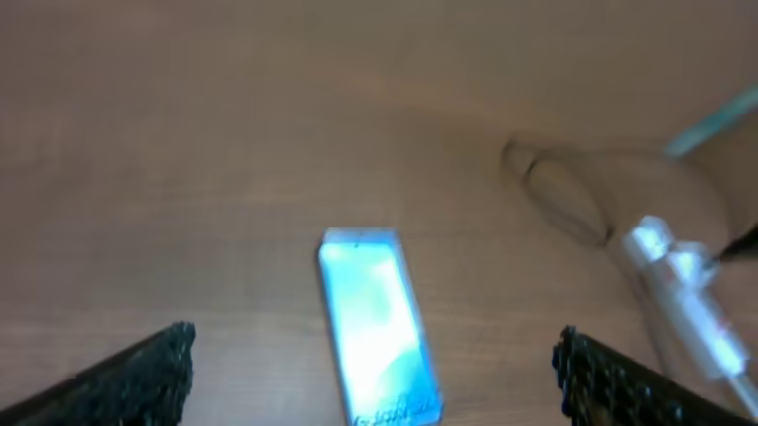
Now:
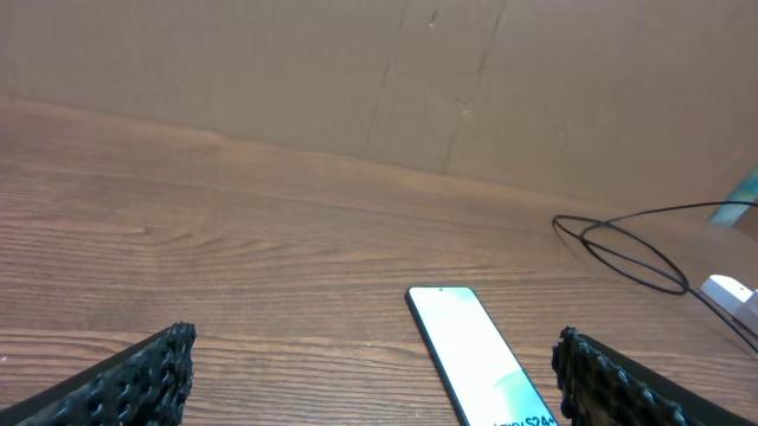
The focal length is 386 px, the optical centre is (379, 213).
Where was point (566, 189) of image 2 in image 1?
[527, 111]
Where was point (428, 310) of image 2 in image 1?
[337, 276]
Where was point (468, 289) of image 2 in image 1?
[388, 246]
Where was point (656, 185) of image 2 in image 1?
[618, 117]
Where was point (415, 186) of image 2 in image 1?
[357, 95]
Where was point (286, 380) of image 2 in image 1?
hidden
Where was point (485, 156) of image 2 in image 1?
[446, 64]
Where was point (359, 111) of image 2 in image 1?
out of view
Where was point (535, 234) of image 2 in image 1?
[479, 170]
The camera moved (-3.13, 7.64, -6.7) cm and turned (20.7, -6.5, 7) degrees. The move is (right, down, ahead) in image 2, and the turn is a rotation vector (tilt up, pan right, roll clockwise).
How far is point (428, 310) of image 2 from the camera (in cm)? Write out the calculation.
In image 1: (337, 276)
Lens distortion: small
With the camera's turn undone = (337, 276) rotated by (-20.7, 6.5, -7) degrees = (397, 437)
Parallax in y = 437 - 310 = 127 px
Pixels from centre = 437 - 213 = 224 px
Depth = (focal length · move down - pixels from centre · move ahead) / parallax = (386 · 7.64 - 224 · (-6.7)) / 127 = (2949.04 - (-1500.8)) / 127 = 4449.84 / 127 = 35.0 cm
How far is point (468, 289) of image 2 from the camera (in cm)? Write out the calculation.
In image 1: (388, 246)
Lens distortion: small
With the camera's turn undone = (388, 246) rotated by (-20.7, 6.5, -7) degrees = (449, 394)
Parallax in y = 394 - 289 = 105 px
Pixels from centre = 394 - 213 = 181 px
Depth = (focal length · move down - pixels from centre · move ahead) / parallax = (386 · 7.64 - 181 · (-6.7)) / 105 = (2949.04 - (-1212.7)) / 105 = 4161.74 / 105 = 39.6 cm
